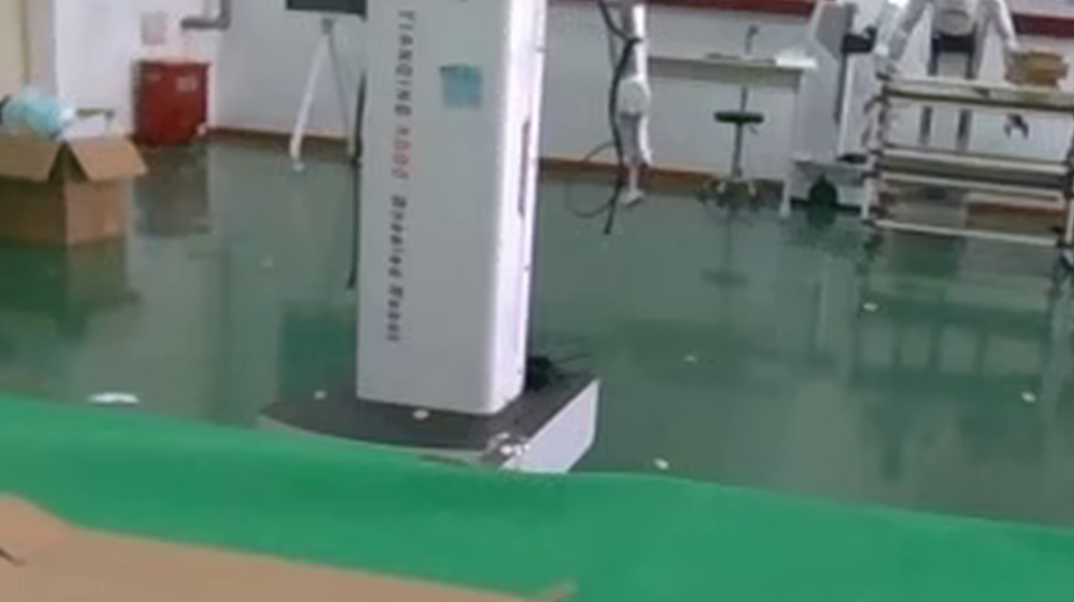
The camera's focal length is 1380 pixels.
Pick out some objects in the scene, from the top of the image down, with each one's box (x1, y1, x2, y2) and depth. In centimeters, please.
- brown cardboard box: [1008, 46, 1067, 88], 635.9 cm
- red box: [133, 60, 210, 144], 676.2 cm

